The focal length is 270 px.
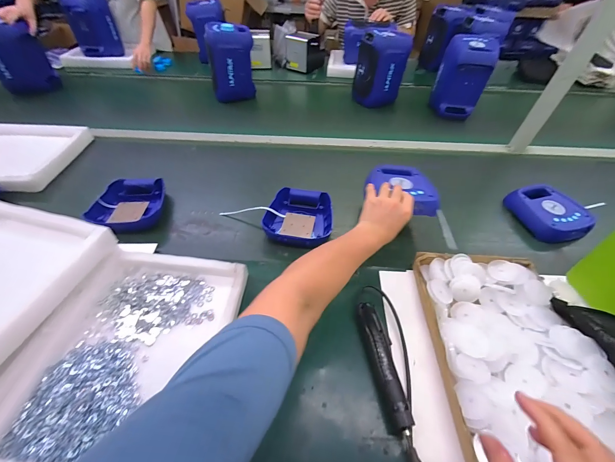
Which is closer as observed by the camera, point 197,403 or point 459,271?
point 197,403

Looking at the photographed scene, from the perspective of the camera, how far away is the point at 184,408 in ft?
0.658

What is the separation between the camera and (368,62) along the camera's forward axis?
1036mm

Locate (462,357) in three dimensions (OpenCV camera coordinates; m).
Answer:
(0.261, 0.214, 0.461)

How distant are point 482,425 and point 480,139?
1162 millimetres

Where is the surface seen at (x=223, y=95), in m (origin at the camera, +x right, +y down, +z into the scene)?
(-0.348, -0.562, 1.133)

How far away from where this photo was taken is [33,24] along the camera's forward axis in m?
1.120

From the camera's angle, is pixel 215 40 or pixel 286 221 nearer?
pixel 286 221

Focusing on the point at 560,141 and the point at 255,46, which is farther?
the point at 560,141

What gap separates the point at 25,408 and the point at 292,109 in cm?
131.1

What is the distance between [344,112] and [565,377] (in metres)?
1.247

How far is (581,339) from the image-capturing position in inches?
17.34

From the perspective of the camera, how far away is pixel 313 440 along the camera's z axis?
1.326 ft

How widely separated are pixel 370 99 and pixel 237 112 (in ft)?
1.983

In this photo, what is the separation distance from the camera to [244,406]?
221 mm

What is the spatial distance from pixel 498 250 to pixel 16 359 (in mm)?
949

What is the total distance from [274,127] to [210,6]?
2.162 ft

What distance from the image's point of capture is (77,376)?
1.379 ft

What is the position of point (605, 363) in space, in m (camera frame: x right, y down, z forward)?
(0.456, 0.203, 0.417)

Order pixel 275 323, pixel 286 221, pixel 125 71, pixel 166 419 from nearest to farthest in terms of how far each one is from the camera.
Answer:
pixel 166 419
pixel 275 323
pixel 286 221
pixel 125 71

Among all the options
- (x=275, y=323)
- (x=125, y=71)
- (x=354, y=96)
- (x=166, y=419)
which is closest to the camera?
(x=166, y=419)

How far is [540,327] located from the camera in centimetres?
48.7

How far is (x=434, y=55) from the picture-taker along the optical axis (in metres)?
1.315
